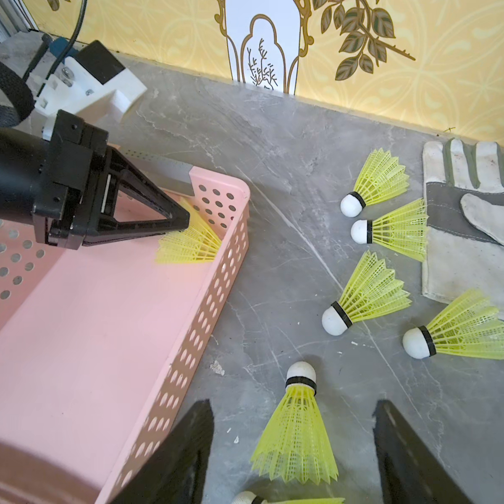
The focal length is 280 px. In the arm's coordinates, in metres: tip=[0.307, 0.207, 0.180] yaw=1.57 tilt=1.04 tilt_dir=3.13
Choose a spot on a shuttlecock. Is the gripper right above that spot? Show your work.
Shuttlecock: pixel (296, 436)
Where the gripper would land: (284, 437)
Gap right in the picture ≈ 0.009 m
Gap up in the picture ≈ 0.001 m
Picture right, in the arm's axes = (cos(yaw), sin(yaw)) = (cos(1.57), sin(1.57)) = (0.001, 1.000)
Picture up, in the arm's axes = (-sin(yaw), cos(yaw)) = (-1.000, 0.001)
Move = gap right × picture right + gap up × picture up = 0.009 × (0.001, 1.000) + 0.001 × (-1.000, 0.001) = (-0.001, 0.009) m
Goal = tip + move = (0.307, 0.207) + (-0.001, 0.009) = (0.306, 0.216) m
Length of the move = √((-0.001)² + 0.009²) = 0.009 m
Lined up (within 0.02 m)? 0.009 < 0.02, so yes
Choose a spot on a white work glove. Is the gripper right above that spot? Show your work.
White work glove: pixel (481, 245)
Where the gripper would land: (284, 437)
Gap right in the picture ≈ 0.235 m
Gap up in the picture ≈ 0.190 m
Picture right, in the arm's axes = (cos(yaw), sin(yaw)) = (cos(1.57), sin(1.57)) = (0.001, 1.000)
Picture up, in the arm's axes = (-sin(yaw), cos(yaw)) = (-1.000, 0.001)
Move = gap right × picture right + gap up × picture up = 0.235 × (0.001, 1.000) + 0.190 × (-1.000, 0.001) = (-0.190, 0.235) m
Goal = tip + move = (0.307, 0.207) + (-0.190, 0.235) = (0.117, 0.442) m
Length of the move = √((-0.190)² + 0.235²) = 0.302 m
Lined up (within 0.02 m)? 0.302 ≥ 0.02, so no
